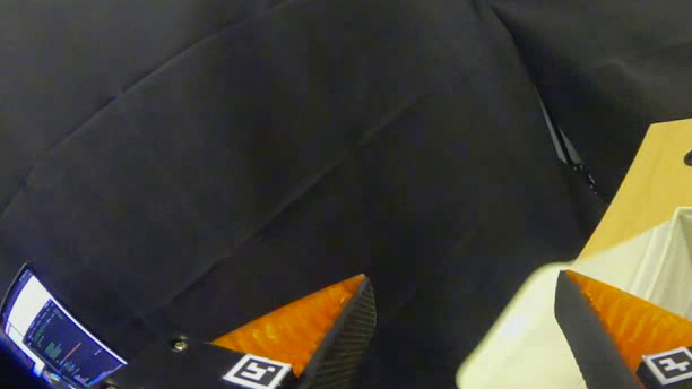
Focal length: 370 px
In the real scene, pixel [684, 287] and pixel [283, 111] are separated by 70.1 centimetres, point to point.
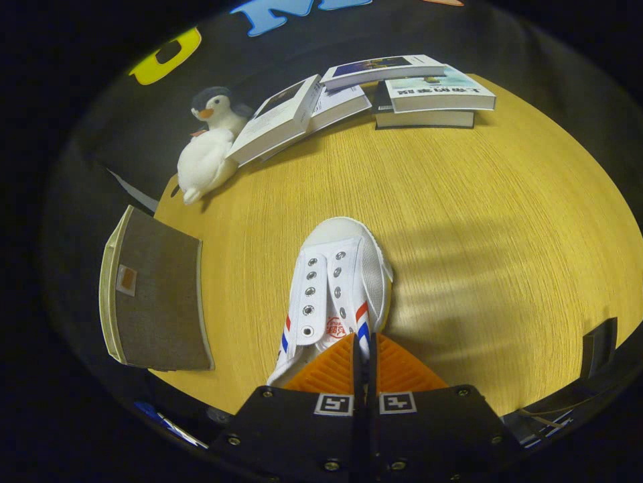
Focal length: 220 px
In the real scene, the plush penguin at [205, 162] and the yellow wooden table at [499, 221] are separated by 49.3 centimetres, point to point.
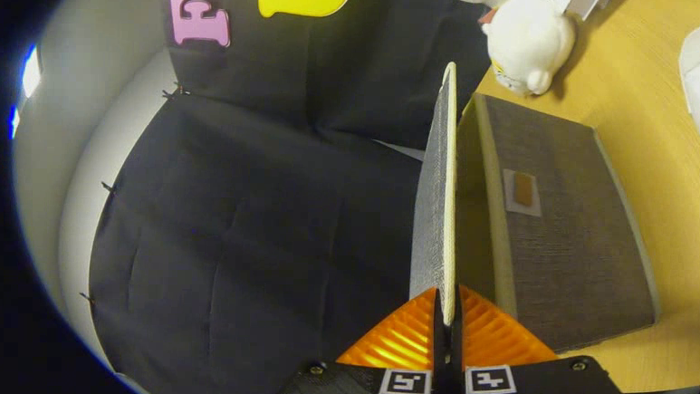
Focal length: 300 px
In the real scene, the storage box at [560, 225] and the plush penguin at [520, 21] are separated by 34.7 centimetres, point to point.
